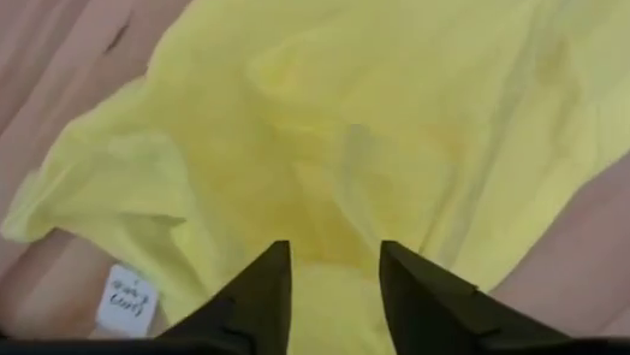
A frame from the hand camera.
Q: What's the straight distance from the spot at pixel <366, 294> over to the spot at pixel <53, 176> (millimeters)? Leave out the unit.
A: 168
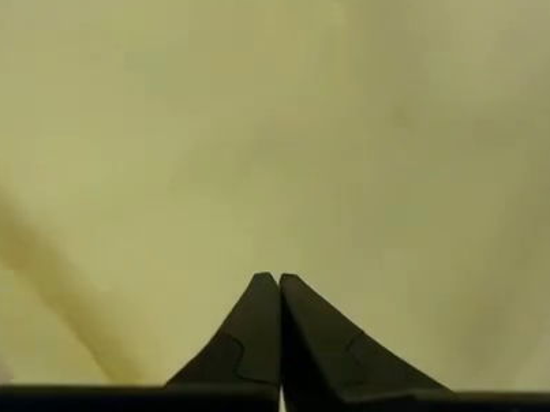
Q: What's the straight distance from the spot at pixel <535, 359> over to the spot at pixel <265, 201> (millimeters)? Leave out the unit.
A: 97
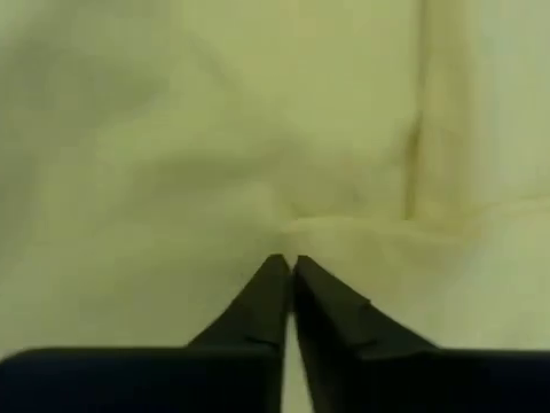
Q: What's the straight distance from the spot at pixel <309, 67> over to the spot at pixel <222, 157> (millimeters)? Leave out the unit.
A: 40
